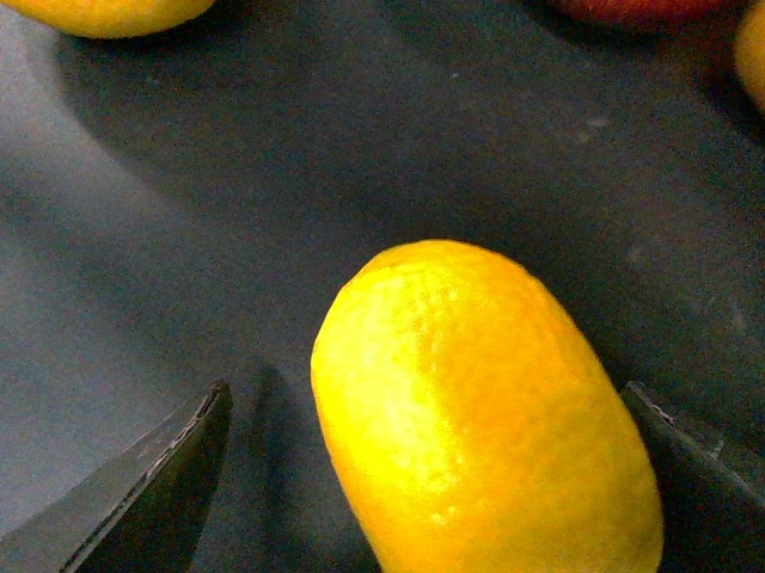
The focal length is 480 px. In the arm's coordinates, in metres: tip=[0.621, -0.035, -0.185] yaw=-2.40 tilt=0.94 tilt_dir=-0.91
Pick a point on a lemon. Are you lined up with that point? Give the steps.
Lemon: at (478, 407)
Where the gripper would land if lowered straight down: (420, 398)
Error right in the image ~ 0.004 m
Error up in the image ~ -0.006 m
Image right, in the arm's axes = (cos(yaw), sin(yaw)) = (cos(-2.40), sin(-2.40)) = (-0.737, -0.675)
Image up, in the arm's axes = (-sin(yaw), cos(yaw)) = (0.675, -0.737)
Move = error right * image right + error up * image up = 0.004 * (-0.737, -0.675) + (-0.006) * (0.675, -0.737) = (-0.007, 0.002) m
Target = tip + move = (0.621, -0.035) + (-0.007, 0.002) = (0.614, -0.033) m
Length of the move = sqrt((-0.007)**2 + 0.002**2) = 0.007 m
Lined up (within 0.02 m)? 0.007 < 0.02, so yes
